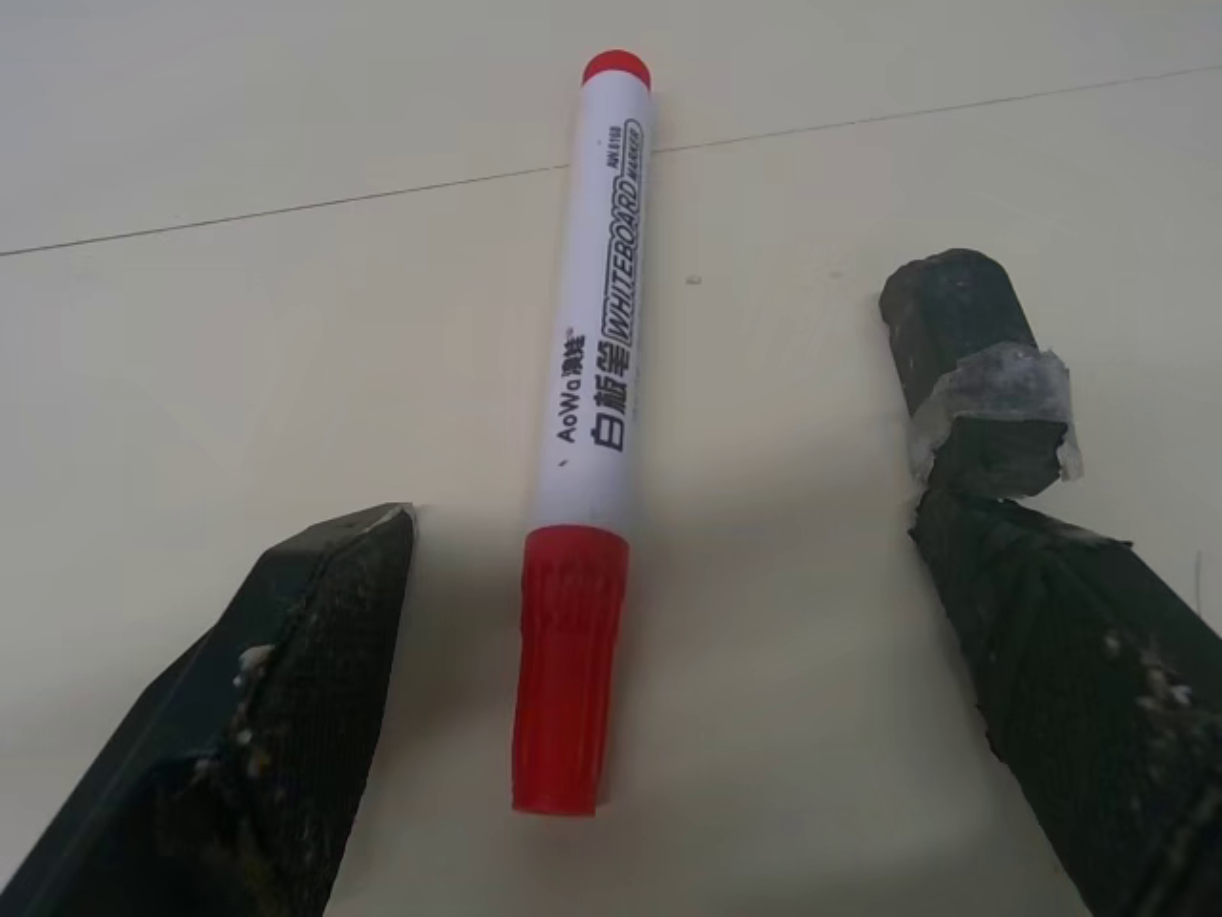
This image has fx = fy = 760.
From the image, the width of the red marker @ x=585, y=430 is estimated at 1.2 centimetres.
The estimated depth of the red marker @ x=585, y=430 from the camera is 10.0 centimetres.
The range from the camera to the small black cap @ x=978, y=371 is 9.5 centimetres.
